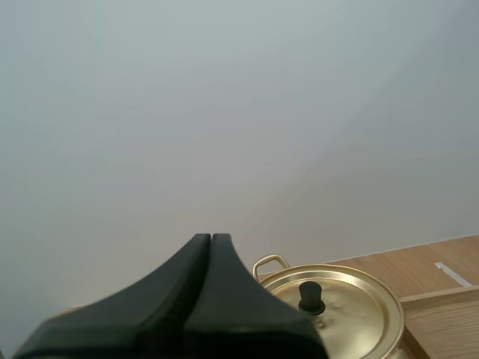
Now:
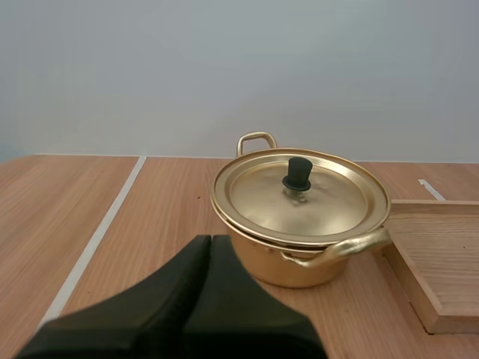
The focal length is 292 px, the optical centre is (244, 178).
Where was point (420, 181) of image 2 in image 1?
[437, 265]
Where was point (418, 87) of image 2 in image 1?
[403, 180]
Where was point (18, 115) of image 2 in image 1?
[58, 274]
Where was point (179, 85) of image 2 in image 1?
[194, 222]
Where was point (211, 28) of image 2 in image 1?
[213, 173]
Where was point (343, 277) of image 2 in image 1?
out of view
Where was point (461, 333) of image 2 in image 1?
out of view
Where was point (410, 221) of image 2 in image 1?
[437, 316]
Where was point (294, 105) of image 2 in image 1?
[297, 218]
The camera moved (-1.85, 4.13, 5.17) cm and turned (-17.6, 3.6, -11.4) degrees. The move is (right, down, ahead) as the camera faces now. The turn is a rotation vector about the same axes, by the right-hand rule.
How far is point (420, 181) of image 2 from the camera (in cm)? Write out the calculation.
Same point in image 1: (437, 265)
Lens distortion: small
Without the rotation = (437, 265) rotated by (17.6, -3.6, 11.4) degrees = (391, 203)
Parallax in x = 391 - 420 = -29 px
Pixels from centre = 391 - 244 = 147 px
Depth = (focal length * move right - pixels from centre * move ahead) / parallax = (292 * (-1.85) - 147 * 5.17) / (-29) = (-540.2 - 759.99) / (-29) = -1300.19 / (-29) = 44.8 cm
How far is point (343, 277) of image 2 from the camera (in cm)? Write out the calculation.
Same point in image 1: out of view, so can't triangulate
Depth ~ 28.7 cm
